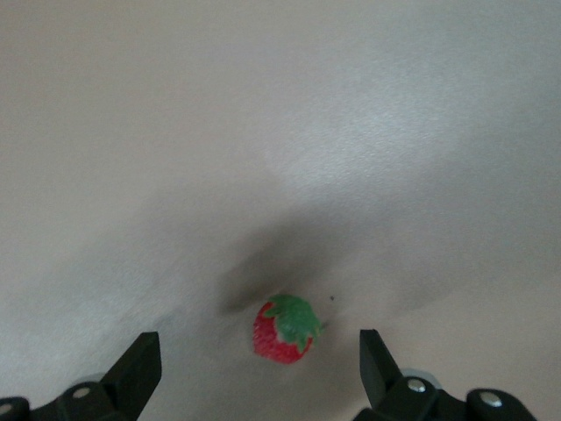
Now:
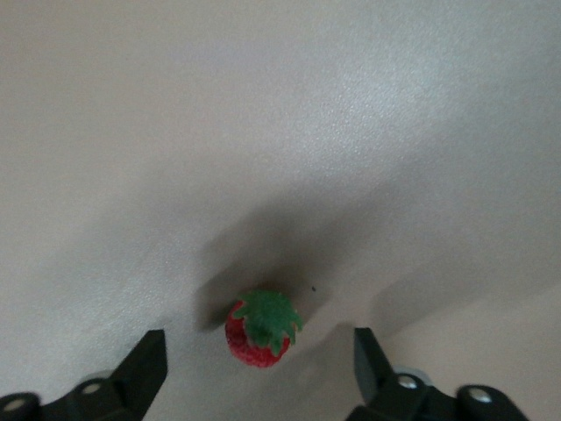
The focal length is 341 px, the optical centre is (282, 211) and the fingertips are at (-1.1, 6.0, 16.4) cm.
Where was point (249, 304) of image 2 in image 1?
[279, 306]
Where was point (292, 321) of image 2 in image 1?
[315, 323]
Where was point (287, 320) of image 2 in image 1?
[311, 322]
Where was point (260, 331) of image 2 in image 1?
[289, 329]
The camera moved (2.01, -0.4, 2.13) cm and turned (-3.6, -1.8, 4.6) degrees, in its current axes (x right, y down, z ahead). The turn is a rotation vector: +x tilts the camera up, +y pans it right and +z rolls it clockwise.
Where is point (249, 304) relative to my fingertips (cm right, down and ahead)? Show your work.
Match in image 1: (279, 306)
Lens distortion: small
With the camera's turn undone = (279, 306) rotated by (3.6, 1.8, -4.6) degrees = (296, 283)
Disparity in x = 296 − 249 = 47 px
Pixels from centre = 296 − 282 = 14 px
Depth = (focal length × move right − pixels from centre × move ahead) ÷ disparity = (341 × 2.01 − 14 × 2.13) ÷ 47 = (685.41 − 29.82) ÷ 47 = 655.59 ÷ 47 = 13.9 cm
Right of the camera = (x − centre x) × depth ÷ focal length = (249 − 282) × 13.9 ÷ 341 = -1.3 cm
Down from the camera = (y − centre y) × depth ÷ focal length = (304 − 211) × 13.9 ÷ 341 = 3.8 cm
Offset = (right, down, depth) − fingertips = (-1.3, 3.8, 13.9) − (-1.1, 6.0, 16.4) = (-0.2, -2.2, -2.5) cm
Is that point where the fingertips would close? no
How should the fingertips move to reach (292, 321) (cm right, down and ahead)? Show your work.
Match in image 1: (315, 323)
Lens distortion: small
With the camera's turn undone = (315, 323) rotated by (3.6, 1.8, -4.6) degrees = (333, 297)
Disparity in x = 333 − 292 = 41 px
Pixels from centre = 333 − 282 = 51 px
Depth = (focal length × move right − pixels from centre × move ahead) ÷ disparity = (341 × 2.01 − 51 × 2.13) ÷ 41 = (685.41 − 108.63) ÷ 41 = 576.78 ÷ 41 = 14.1 cm
Right of the camera = (x − centre x) × depth ÷ focal length = (292 − 282) × 14.1 ÷ 341 = 0.4 cm
Down from the camera = (y − centre y) × depth ÷ focal length = (321 − 211) × 14.1 ÷ 341 = 4.5 cm
Offset = (right, down, depth) − fingertips = (0.4, 4.5, 14.1) − (-1.1, 6.0, 16.4) = (1.5, -1.5, -2.3) cm
Is that point where the fingertips would close? maybe
